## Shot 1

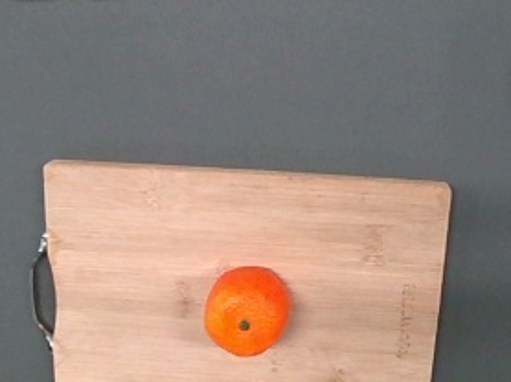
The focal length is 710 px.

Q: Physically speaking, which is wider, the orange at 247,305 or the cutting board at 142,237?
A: cutting board
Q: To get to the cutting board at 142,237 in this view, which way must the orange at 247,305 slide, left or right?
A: left
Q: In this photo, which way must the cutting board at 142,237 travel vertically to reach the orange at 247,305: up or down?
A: down
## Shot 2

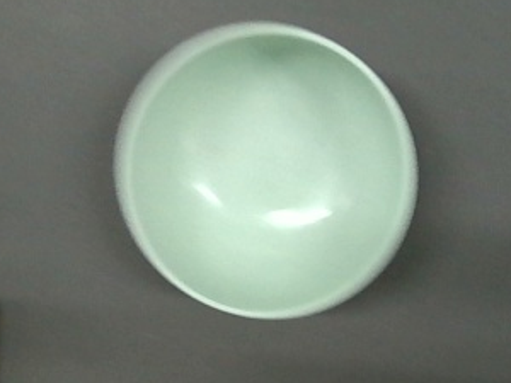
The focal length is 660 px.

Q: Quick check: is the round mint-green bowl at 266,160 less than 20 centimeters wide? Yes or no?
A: Yes.
